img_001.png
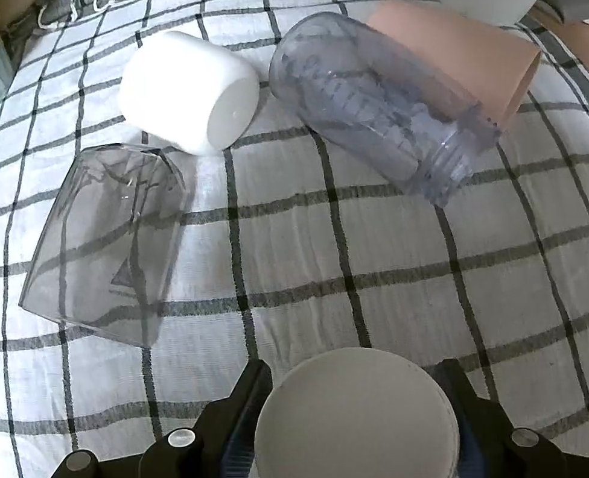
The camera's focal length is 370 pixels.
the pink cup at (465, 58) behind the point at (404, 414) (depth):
96 millimetres
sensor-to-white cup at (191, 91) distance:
179 millimetres
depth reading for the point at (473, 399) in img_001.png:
82 millimetres
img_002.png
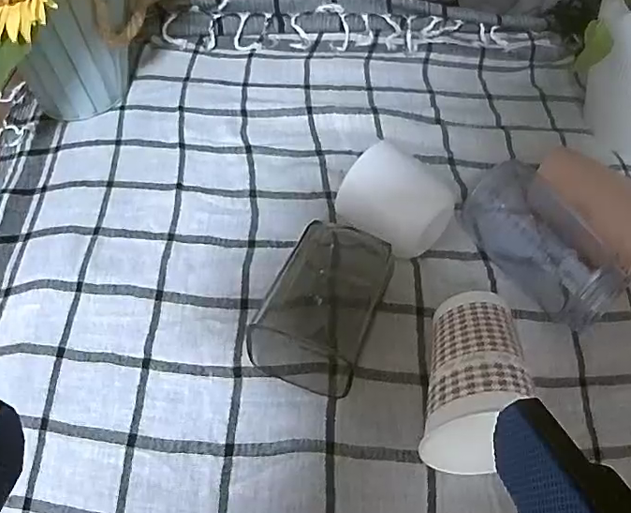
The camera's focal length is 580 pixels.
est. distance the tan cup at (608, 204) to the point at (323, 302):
218 millimetres
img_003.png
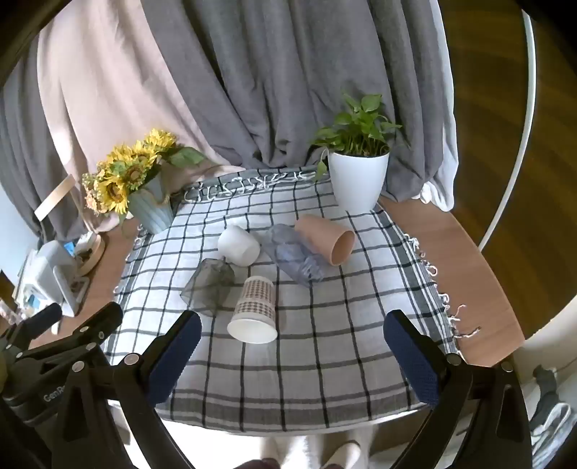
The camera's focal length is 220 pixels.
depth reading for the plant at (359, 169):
415 millimetres
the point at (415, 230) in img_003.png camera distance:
456 millimetres
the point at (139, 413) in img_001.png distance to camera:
167 millimetres
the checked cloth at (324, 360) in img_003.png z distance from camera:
294 millimetres
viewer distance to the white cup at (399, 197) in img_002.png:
381 millimetres
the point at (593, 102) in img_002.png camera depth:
510 millimetres
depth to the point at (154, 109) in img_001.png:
187 millimetres
